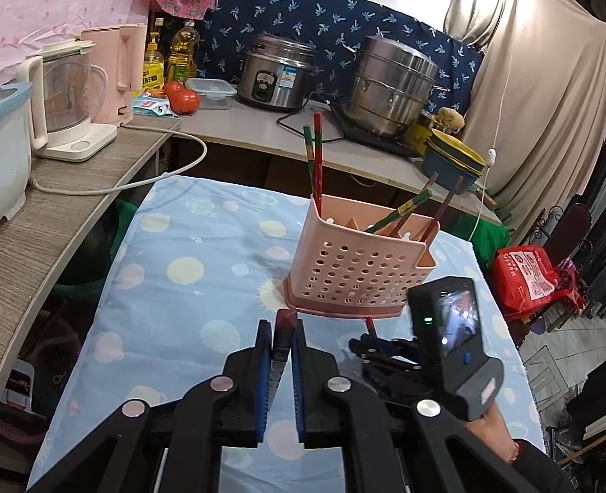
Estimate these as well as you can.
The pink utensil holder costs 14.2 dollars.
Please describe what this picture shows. A gripper reaches over a table with a light blue dotted cloth toward a pink holder with sticks in it, while a person's hand holds another black device and kitchen appliances stand on the counters behind.
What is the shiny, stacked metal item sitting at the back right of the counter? It is a stacked metal steamer pot.
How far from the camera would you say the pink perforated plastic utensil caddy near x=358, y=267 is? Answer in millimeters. 336 millimeters
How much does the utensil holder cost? 14.2 dollars
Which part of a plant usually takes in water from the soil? The roots
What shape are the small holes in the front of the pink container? The small holes are round.
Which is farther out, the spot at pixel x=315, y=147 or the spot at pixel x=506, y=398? The spot at pixel x=506, y=398
